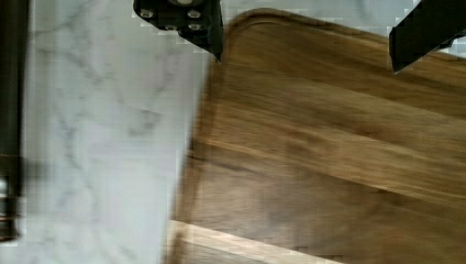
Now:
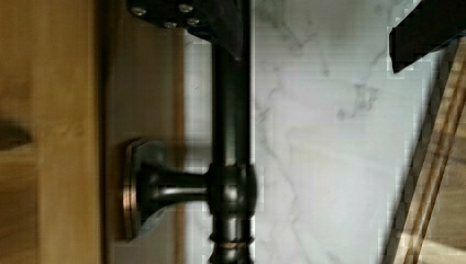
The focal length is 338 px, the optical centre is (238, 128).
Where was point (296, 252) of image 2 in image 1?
[94, 247]
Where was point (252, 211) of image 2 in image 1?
[20, 194]
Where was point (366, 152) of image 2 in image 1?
[151, 160]
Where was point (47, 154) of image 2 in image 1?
out of view
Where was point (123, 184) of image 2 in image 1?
out of view
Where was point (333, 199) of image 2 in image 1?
[125, 200]
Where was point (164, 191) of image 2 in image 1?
out of view
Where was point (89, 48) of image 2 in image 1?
out of view
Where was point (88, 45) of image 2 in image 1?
out of view
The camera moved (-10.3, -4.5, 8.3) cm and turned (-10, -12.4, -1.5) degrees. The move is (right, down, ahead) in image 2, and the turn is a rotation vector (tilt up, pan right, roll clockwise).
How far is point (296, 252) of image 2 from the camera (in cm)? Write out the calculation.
Match in image 1: (94, 247)
Lens distortion: small
Corrected for the turn = (94, 247) rotated by (10, 12.4, 1.5) degrees = (176, 176)
Parallax in x = 176 - 296 = -120 px
Pixels from centre = 176 - 238 = -62 px
Depth = (focal length * move right - pixels from centre * move ahead) / parallax = (338 * (-10.3) - (-62) * 8.3) / (-120) = (-3481.4 - (-514.6)) / (-120) = -2966.8 / (-120) = 24.7 cm
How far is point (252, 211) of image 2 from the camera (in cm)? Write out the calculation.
Match in image 1: (20, 194)
Lens distortion: small
Corrected for the turn = (20, 194) rotated by (10, 12.4, 1.5) degrees = (114, 126)
Parallax in x = 114 - 252 = -138 px
Pixels from centre = 114 - 238 = -124 px
Depth = (focal length * move right - pixels from centre * move ahead) / parallax = (338 * (-10.3) - (-124) * 8.3) / (-138) = (-3481.4 - (-1029.2)) / (-138) = -2452.2 / (-138) = 17.8 cm
